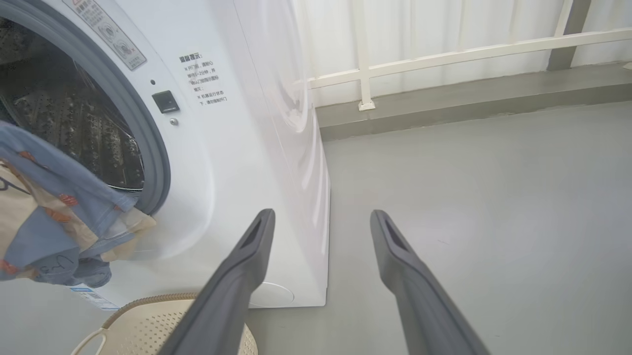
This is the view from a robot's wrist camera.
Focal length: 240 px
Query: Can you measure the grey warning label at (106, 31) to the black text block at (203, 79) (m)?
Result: 0.106 m
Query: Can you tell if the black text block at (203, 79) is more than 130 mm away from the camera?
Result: yes
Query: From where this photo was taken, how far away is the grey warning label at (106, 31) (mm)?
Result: 222 mm
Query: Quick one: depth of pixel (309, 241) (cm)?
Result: 42.7 cm
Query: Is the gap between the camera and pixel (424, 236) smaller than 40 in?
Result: yes
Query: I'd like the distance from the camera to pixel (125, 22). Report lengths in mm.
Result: 215 mm
